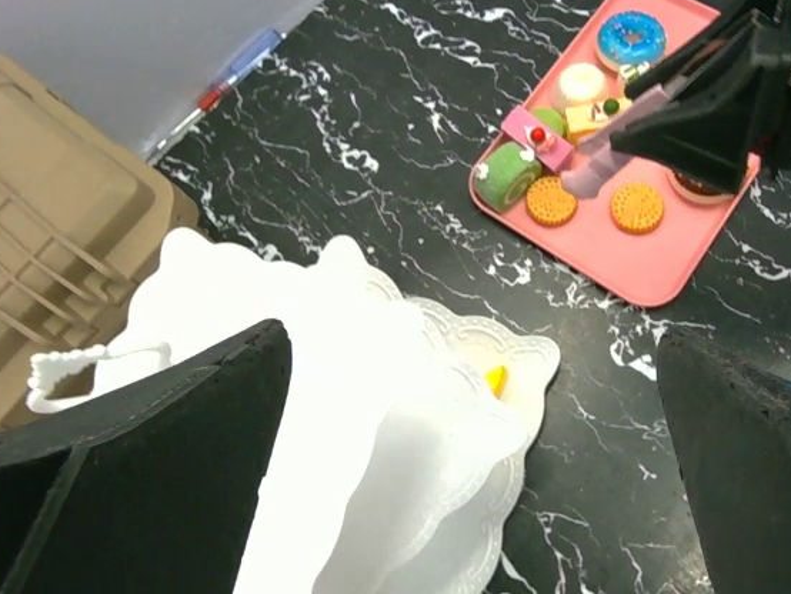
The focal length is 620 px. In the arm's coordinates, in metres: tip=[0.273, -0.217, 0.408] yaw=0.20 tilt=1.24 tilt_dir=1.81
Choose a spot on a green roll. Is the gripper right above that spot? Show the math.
Green roll: at (511, 169)
Going straight down, the gripper lands at: (514, 426)
Offset right in the image ≈ -0.004 m
Offset up in the image ≈ 0.229 m
Image right, in the arm's axes = (cos(yaw), sin(yaw)) = (cos(0.20), sin(0.20)) = (0.980, 0.199)
Image up, in the arm's axes = (-sin(yaw), cos(yaw)) = (-0.199, 0.980)
Move = offset right × image right + offset up × image up = -0.004 × (0.980, 0.199) + 0.229 × (-0.199, 0.980) = (-0.049, 0.224) m
New position = tip + move = (0.273, -0.217) + (-0.049, 0.224) = (0.224, 0.007) m
Length of the move = √((-0.049)² + 0.224²) = 0.229 m
Lined up (within 0.02 m)? 0.229 ≥ 0.02, so no
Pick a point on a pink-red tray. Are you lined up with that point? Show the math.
Pink-red tray: at (641, 264)
Going straight down, the gripper lands at: (514, 426)
Offset right in the image ≈ 0.109 m
Offset up in the image ≈ 0.152 m
Image right, in the arm's axes = (cos(yaw), sin(yaw)) = (cos(0.20), sin(0.20)) = (0.980, 0.199)
Image up, in the arm's axes = (-sin(yaw), cos(yaw)) = (-0.199, 0.980)
Move = offset right × image right + offset up × image up = 0.109 × (0.980, 0.199) + 0.152 × (-0.199, 0.980) = (0.077, 0.171) m
New position = tip + move = (0.273, -0.217) + (0.077, 0.171) = (0.350, -0.046) m
Length of the move = √(0.077² + 0.171²) = 0.188 m
Lined up (within 0.02 m)? 0.188 ≥ 0.02, so no
